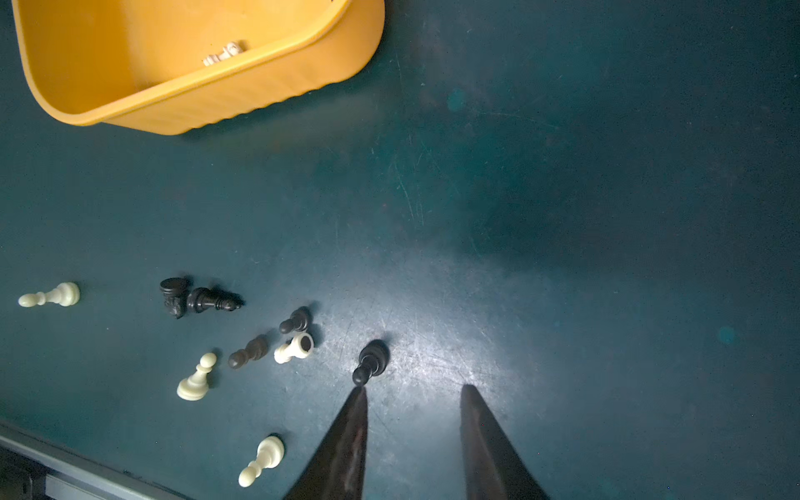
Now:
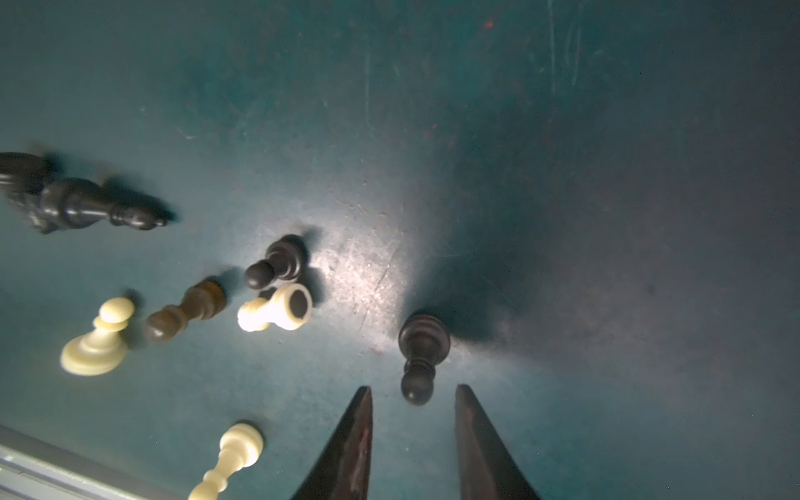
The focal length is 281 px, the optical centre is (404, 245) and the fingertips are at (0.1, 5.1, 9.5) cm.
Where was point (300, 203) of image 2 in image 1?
[307, 289]
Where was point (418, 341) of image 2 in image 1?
[367, 357]
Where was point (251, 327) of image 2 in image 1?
[281, 360]
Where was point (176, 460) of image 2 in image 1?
[226, 475]
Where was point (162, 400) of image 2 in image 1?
[224, 423]
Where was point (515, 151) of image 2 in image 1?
[404, 255]
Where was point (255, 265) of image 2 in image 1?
[284, 321]
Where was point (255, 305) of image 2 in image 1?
[283, 347]
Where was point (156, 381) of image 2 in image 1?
[222, 409]
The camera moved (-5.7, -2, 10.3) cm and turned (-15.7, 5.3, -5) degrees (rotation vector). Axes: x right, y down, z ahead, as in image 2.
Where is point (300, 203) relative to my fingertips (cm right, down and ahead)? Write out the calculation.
In image 1: (307, 289)
Lens distortion: small, but non-square pixels can throw off triangulation
Depth by eye ~ 11.6 cm
Right of the camera = (x - centre x) * depth / focal length = (300 - 404) * 11.6 / 281 = -4.3 cm
Down from the camera = (y - centre y) * depth / focal length = (203 - 245) * 11.6 / 281 = -1.7 cm
From the fingertips = (right, down, depth) - fingertips = (-4.3, -1.7, 11.6) - (0.1, 5.1, 9.5) = (-4.4, -6.8, 2.1) cm
Between the fingers? no
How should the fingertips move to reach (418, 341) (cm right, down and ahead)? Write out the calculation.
In image 1: (367, 357)
Lens distortion: small
With the camera's turn undone = (367, 357) rotated by (15.7, -5.3, 5) degrees = (337, 271)
Disparity in x = 337 - 418 = -81 px
Pixels from centre = 337 - 404 = -67 px
Depth = (focal length * move right - pixels from centre * move ahead) / disparity = (281 * (-5.7) - (-67) * 10.3) / (-81) = (-1601.7 - (-690.1)) / (-81) = -911.6 / (-81) = 11.3 cm
Right of the camera ~ 0.5 cm
Down from the camera ~ 3.6 cm
From the fingertips = (right, down, depth) - fingertips = (0.5, 3.6, 11.3) - (0.1, 5.1, 9.5) = (0.4, -1.5, 1.8) cm
Between the fingers? no
